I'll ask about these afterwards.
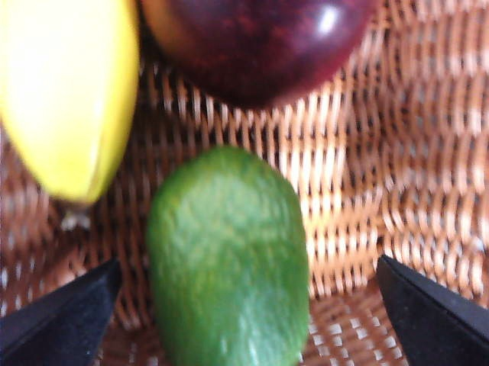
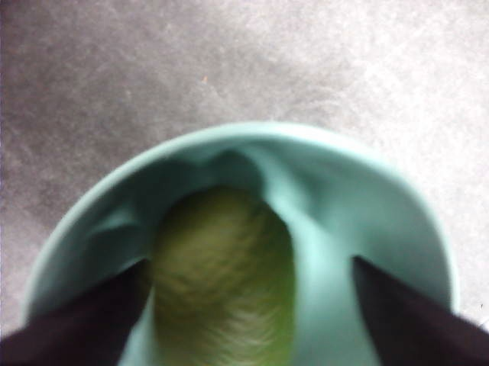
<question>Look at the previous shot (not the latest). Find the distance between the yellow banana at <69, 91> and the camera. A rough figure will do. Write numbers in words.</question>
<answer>Ninety-nine millimetres</answer>
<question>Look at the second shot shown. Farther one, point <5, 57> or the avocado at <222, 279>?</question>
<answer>Point <5, 57></answer>
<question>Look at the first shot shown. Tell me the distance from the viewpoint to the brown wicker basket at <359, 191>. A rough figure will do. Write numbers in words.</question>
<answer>One hundred sixty-one millimetres</answer>
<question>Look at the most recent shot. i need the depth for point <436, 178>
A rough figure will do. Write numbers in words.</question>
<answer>One hundred fifty-eight millimetres</answer>
